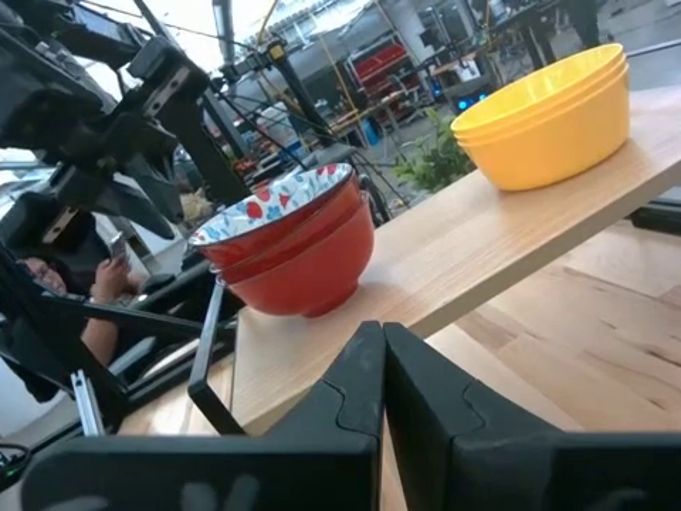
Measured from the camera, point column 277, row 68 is 156.8 cm away.
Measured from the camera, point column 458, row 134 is 32.9 cm away.
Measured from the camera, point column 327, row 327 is 29.8 cm away.
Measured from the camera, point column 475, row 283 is 25.2 cm away.
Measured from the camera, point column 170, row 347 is 85.8 cm away.
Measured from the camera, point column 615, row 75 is 28.4 cm away.
